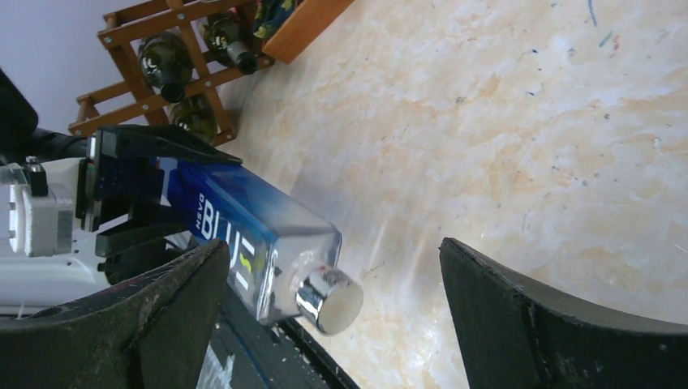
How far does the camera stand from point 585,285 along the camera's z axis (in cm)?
20.1

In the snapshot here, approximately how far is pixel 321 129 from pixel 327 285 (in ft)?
0.948

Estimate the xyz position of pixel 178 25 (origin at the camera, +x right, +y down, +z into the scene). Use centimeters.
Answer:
(-24.3, -25.2, 51.1)

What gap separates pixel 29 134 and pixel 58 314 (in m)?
0.311

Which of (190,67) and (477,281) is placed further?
(190,67)

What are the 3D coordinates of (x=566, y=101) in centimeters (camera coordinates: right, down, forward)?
(14.9, -6.4, 23.3)

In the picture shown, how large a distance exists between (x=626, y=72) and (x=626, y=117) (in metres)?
0.029

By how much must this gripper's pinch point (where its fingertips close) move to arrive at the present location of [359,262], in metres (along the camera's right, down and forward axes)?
(0.018, 0.044, 0.194)

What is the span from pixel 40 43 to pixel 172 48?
335 millimetres

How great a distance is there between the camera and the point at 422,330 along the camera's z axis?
0.901ft

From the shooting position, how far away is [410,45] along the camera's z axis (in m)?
0.359

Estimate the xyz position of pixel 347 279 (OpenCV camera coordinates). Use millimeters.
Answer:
(2, 47, 199)

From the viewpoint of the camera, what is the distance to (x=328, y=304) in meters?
0.189

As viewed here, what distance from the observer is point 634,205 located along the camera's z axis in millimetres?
193

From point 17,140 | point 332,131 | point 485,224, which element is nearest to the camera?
point 485,224

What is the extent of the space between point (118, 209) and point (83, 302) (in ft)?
0.850

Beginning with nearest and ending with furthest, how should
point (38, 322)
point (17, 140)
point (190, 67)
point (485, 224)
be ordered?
1. point (38, 322)
2. point (485, 224)
3. point (17, 140)
4. point (190, 67)

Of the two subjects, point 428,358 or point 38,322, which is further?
point 428,358

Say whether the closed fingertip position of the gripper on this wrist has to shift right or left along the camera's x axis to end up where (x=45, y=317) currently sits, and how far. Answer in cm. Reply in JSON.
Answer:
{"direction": "left", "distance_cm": 5.6}

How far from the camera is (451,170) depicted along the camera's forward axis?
0.945 ft

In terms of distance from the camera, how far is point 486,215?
257 mm

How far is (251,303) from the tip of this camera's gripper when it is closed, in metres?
0.097

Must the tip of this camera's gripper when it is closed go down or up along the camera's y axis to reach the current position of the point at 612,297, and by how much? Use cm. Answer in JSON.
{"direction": "down", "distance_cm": 3.5}

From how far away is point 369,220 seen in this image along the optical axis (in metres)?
0.345

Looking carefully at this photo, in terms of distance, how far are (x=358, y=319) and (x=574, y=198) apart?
0.205 meters

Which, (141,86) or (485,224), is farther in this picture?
(141,86)

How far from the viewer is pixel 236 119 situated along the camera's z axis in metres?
0.673
